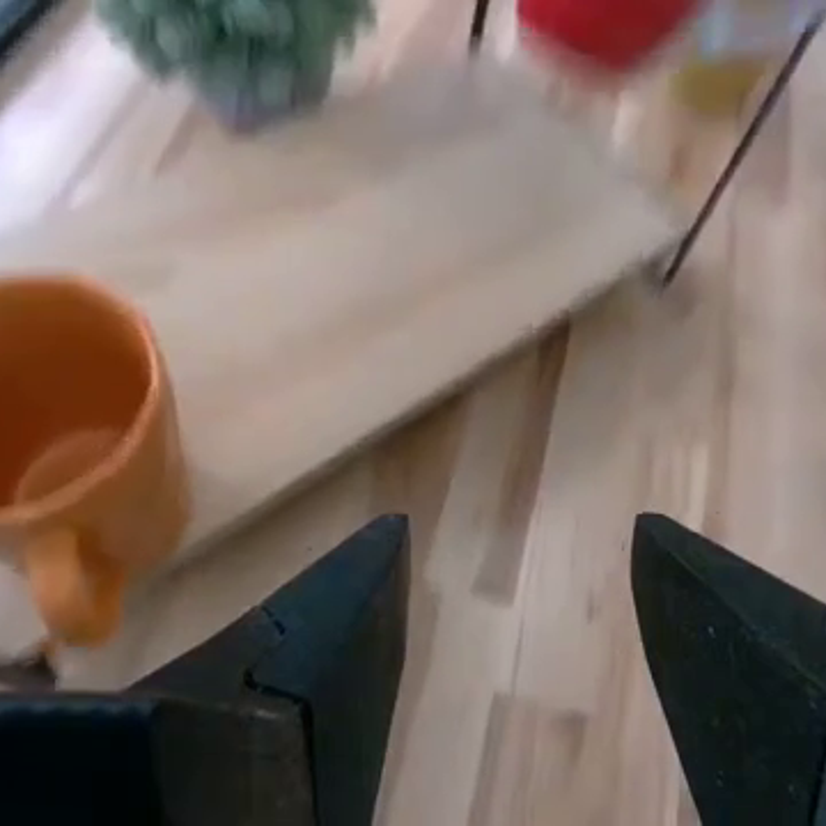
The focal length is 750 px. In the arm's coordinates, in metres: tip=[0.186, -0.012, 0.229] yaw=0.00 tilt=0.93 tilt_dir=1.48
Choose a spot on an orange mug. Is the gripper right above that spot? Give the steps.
Orange mug: pixel (14, 448)
Going straight down, the gripper lands at: (421, 772)
Offset right in the image ≈ -0.166 m
Offset up in the image ≈ 0.102 m
Image right, in the arm's axes = (cos(yaw), sin(yaw)) = (cos(0.00), sin(0.00)) = (1.000, 0.000)
Image up, in the arm's axes = (-sin(yaw), cos(yaw)) = (0.000, 1.000)
Move = offset right × image right + offset up × image up = -0.166 × (1.000, 0.000) + 0.102 × (0.000, 1.000) = (-0.166, 0.102) m
New position = tip + move = (0.186, -0.012) + (-0.166, 0.102) = (0.020, 0.090) m
Length of the move = √((-0.166)² + 0.102²) = 0.195 m
Lined up (within 0.02 m)? 0.195 ≥ 0.02, so no
